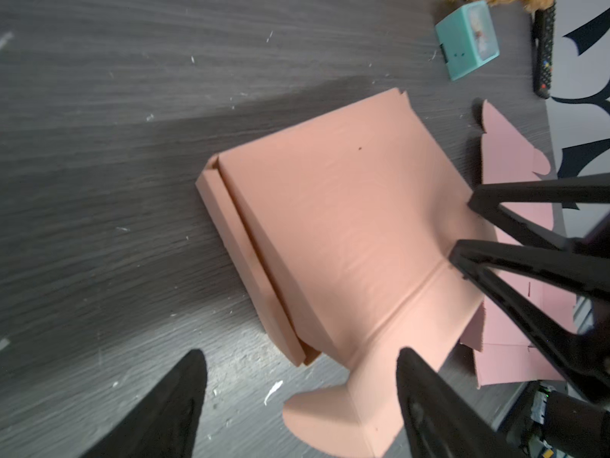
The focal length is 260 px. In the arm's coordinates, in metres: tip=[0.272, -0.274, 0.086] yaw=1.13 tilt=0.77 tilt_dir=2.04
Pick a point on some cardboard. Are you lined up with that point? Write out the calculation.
Cardboard: at (336, 202)
Spot straight below the gripper: (235, 321)
Error right in the image ~ 0.030 m
Error up in the image ~ 0.062 m
Image right, in the arm's axes = (cos(yaw), sin(yaw)) = (cos(1.13), sin(1.13)) = (0.427, 0.904)
Image up, in the arm's axes = (-sin(yaw), cos(yaw)) = (-0.904, 0.427)
Move = error right * image right + error up * image up = 0.030 * (0.427, 0.904) + 0.062 * (-0.904, 0.427) = (-0.043, 0.054) m
Goal = tip + move = (0.272, -0.274) + (-0.043, 0.054) = (0.229, -0.220) m
Distance to move = sqrt((-0.043)**2 + 0.054**2) = 0.069 m
Lined up (within 0.02 m)? 0.069 >= 0.02, so no
